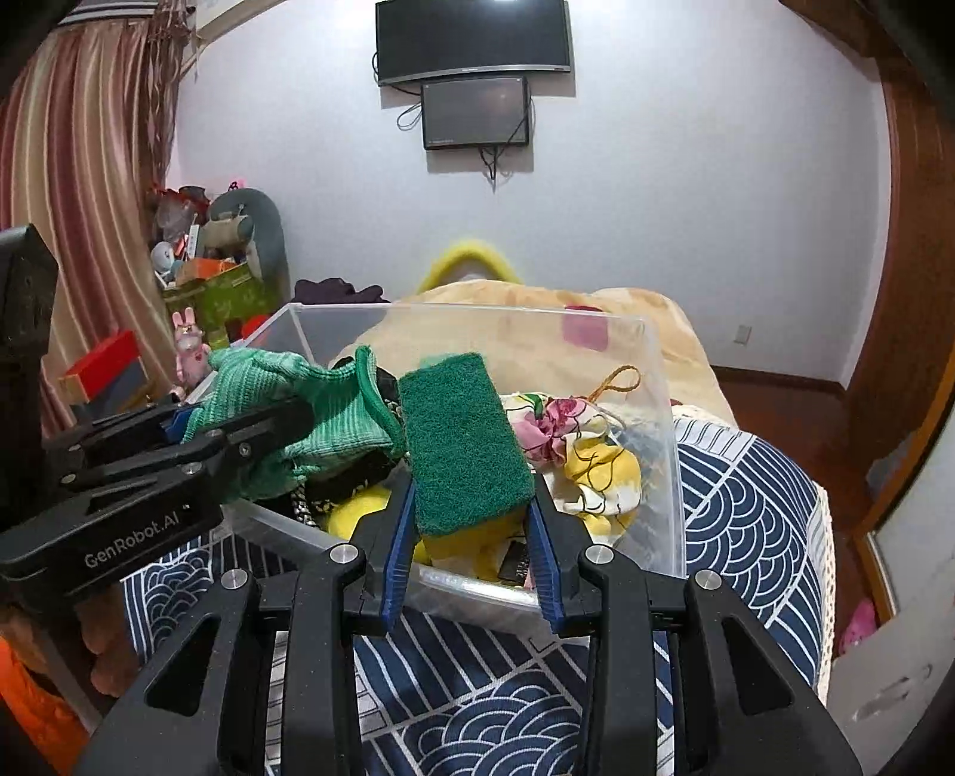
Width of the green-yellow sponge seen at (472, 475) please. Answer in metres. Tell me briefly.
In reality, the green-yellow sponge seen at (472, 475) is 0.033 metres wide.
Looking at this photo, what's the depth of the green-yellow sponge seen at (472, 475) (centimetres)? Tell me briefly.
Measured from the camera, the green-yellow sponge seen at (472, 475) is 10.7 centimetres away.
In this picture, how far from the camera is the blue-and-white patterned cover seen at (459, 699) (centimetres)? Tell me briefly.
The range from the camera to the blue-and-white patterned cover seen at (459, 699) is 11.9 centimetres.
